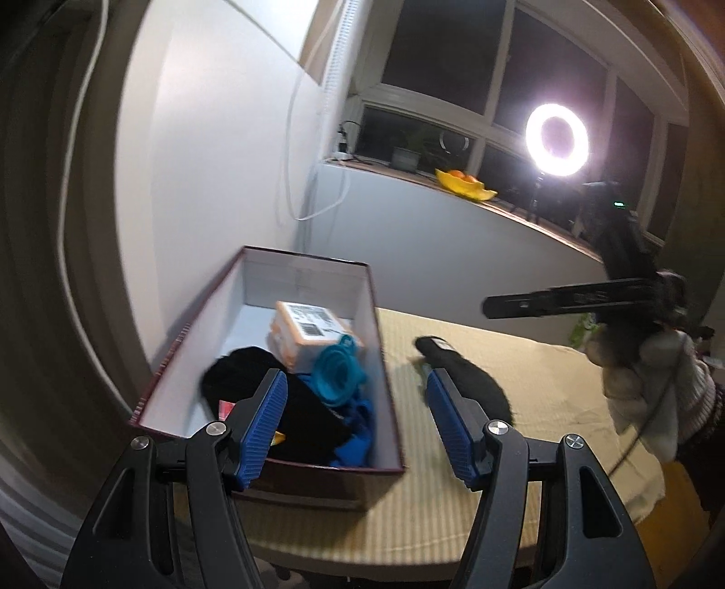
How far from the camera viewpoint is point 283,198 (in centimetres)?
49.5

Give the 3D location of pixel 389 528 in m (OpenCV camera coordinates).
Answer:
(0.028, 0.196, 0.181)

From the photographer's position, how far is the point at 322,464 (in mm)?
202

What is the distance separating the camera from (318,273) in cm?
38.9

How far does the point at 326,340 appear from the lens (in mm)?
281

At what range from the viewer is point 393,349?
0.40 meters

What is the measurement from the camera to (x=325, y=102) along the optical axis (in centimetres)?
56.2

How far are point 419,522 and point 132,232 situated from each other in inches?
12.52

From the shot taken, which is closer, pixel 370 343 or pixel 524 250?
pixel 370 343

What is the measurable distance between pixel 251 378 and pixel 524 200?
1.66m

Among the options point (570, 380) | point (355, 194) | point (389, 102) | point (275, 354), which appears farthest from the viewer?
point (389, 102)

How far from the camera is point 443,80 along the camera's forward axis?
104.5cm

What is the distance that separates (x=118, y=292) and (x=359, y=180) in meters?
0.66

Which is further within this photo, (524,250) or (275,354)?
(524,250)

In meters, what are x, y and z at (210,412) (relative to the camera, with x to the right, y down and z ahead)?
(-0.150, 0.113, 0.241)

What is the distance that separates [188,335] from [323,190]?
1.948 ft

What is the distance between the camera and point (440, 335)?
1.469ft

